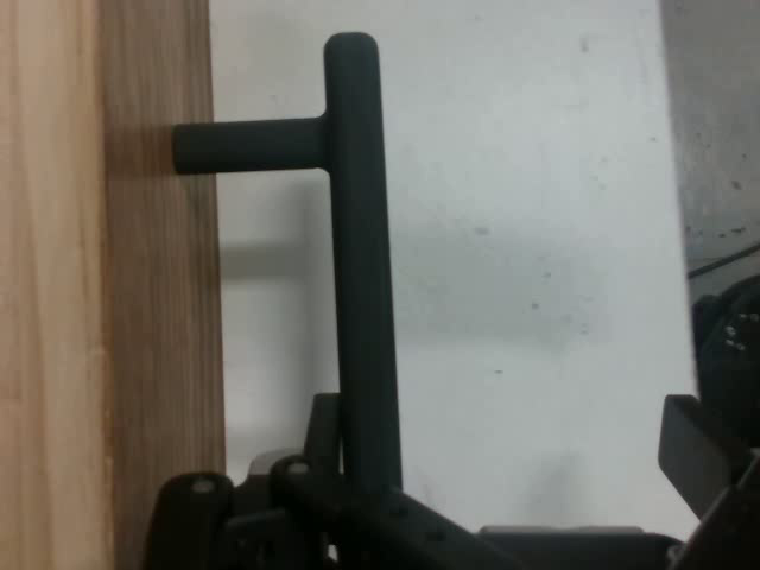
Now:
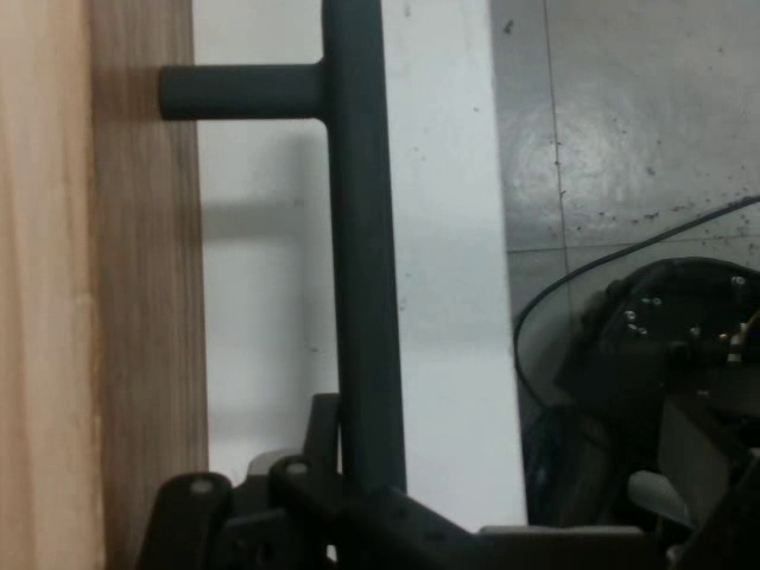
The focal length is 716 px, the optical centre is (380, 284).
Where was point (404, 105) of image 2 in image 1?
[582, 136]
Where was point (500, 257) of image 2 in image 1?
[681, 282]
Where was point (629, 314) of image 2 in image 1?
[730, 329]
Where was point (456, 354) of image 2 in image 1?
[640, 377]
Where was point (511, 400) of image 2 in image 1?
hidden
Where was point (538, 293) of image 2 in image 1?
hidden
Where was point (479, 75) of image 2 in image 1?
[655, 105]
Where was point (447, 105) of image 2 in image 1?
[624, 135]
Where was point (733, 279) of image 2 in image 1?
out of view
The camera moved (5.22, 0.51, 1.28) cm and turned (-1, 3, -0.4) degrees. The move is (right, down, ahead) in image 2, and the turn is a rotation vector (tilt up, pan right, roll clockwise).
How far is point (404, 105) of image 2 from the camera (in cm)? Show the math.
In image 1: (582, 136)
Lens distortion: small
Corrected for the turn = (582, 136) rotated by (1, -3, 0.4) degrees = (544, 126)
Disparity in x = 544 - 404 = 140 px
Pixels from centre = 544 - 380 = 164 px
Depth = (focal length · move right - pixels from centre · move ahead) / disparity = (716 · 5.22 - 164 · 1.28) / 140 = (3737.52 - 209.92) / 140 = 3527.6 / 140 = 25.2 cm
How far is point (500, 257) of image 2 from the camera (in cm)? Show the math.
In image 1: (681, 282)
Lens distortion: small
Corrected for the turn = (681, 282) rotated by (1, -3, 0.4) degrees = (638, 272)
Disparity in x = 638 - 500 = 138 px
Pixels from centre = 638 - 380 = 258 px
Depth = (focal length · move right - pixels from centre · move ahead) / disparity = (716 · 5.22 - 258 · 1.28) / 138 = (3737.52 - 330.24) / 138 = 3407.28 / 138 = 24.7 cm
